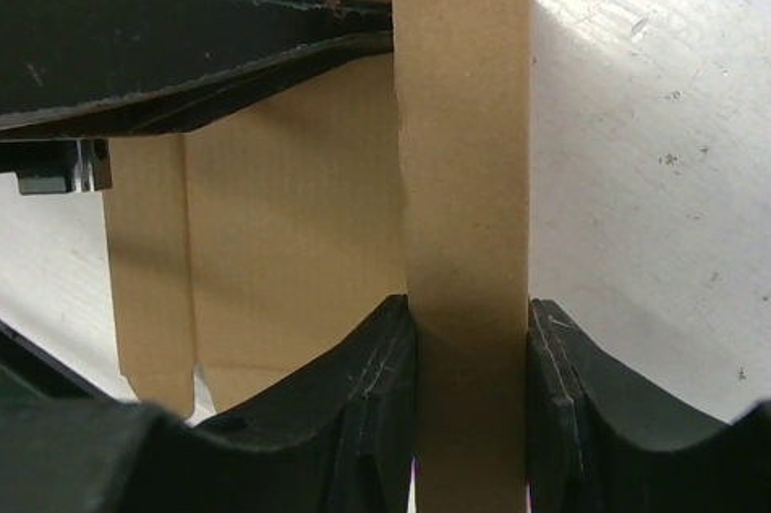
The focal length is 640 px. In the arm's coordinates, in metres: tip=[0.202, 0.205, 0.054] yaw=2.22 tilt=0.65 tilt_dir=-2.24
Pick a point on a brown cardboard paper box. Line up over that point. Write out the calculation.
Brown cardboard paper box: pixel (261, 228)
Where the gripper would land: (460, 283)
Error right in the image ≈ -0.072 m
Error up in the image ≈ -0.003 m
Image right, in the arm's axes = (cos(yaw), sin(yaw)) = (cos(2.22), sin(2.22)) = (-0.605, 0.797)
Image up, in the arm's axes = (-sin(yaw), cos(yaw)) = (-0.797, -0.605)
Move = error right × image right + error up × image up = -0.072 × (-0.605, 0.797) + (-0.003) × (-0.797, -0.605) = (0.046, -0.056) m
Goal = tip + move = (0.202, 0.205) + (0.046, -0.056) = (0.248, 0.149) m
Distance to move = √(0.046² + (-0.056)²) = 0.072 m
Lined up before the move (within 0.02 m)? 0.072 ≥ 0.02, so no
